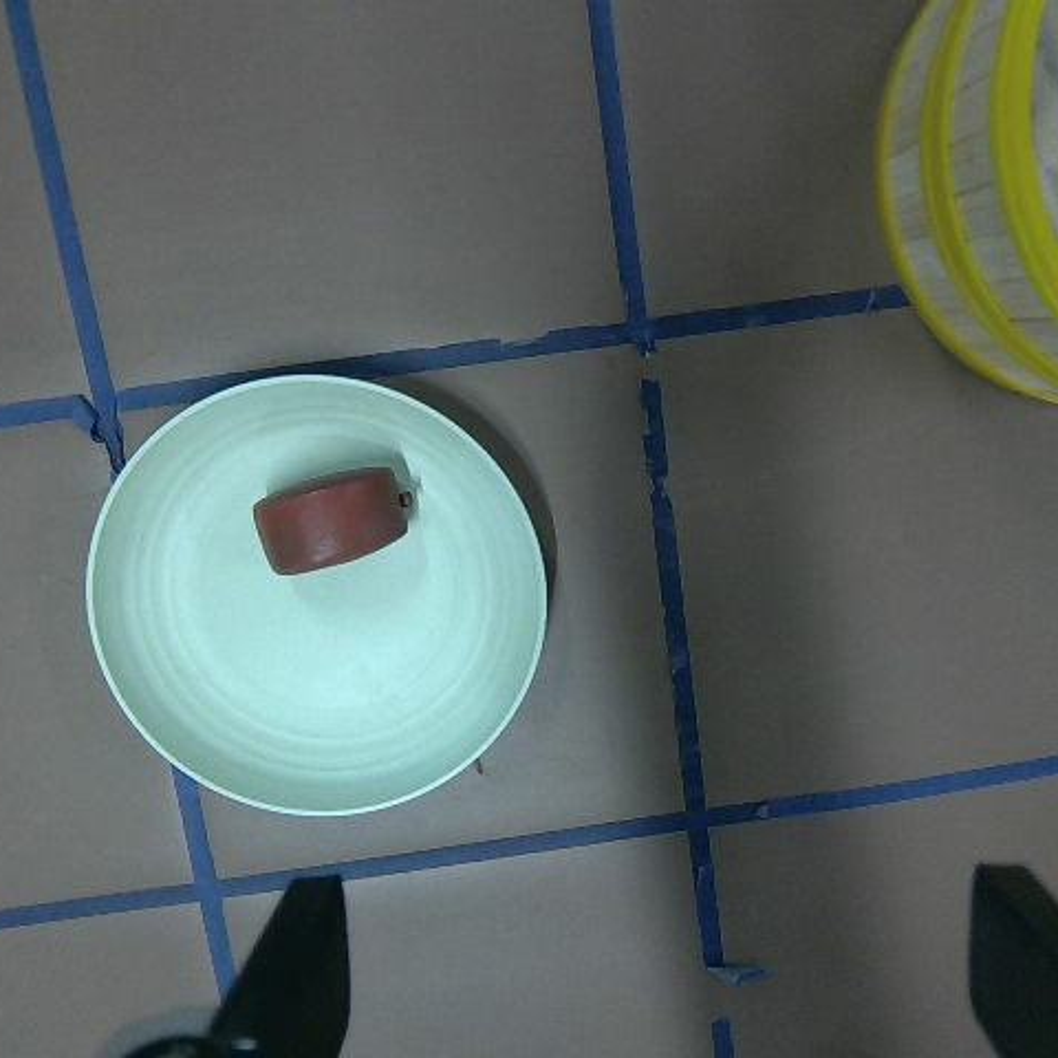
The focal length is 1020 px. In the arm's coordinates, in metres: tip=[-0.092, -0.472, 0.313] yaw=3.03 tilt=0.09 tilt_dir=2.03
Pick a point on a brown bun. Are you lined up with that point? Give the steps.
Brown bun: at (329, 523)
Going straight down, the gripper lands at: (566, 534)
Error right in the picture ≈ -0.101 m
Error up in the picture ≈ 0.015 m
Picture right, in the arm's axes = (cos(yaw), sin(yaw)) = (cos(3.03), sin(3.03)) = (-0.994, 0.111)
Picture up, in the arm's axes = (-sin(yaw), cos(yaw)) = (-0.111, -0.994)
Move = error right × picture right + error up × picture up = -0.101 × (-0.994, 0.111) + 0.015 × (-0.111, -0.994) = (0.099, -0.026) m
New position = tip + move = (-0.092, -0.472) + (0.099, -0.026) = (0.007, -0.498) m
Length of the move = √(0.099² + (-0.026)²) = 0.102 m
Lined up (within 0.02 m)? 0.102 ≥ 0.02, so no
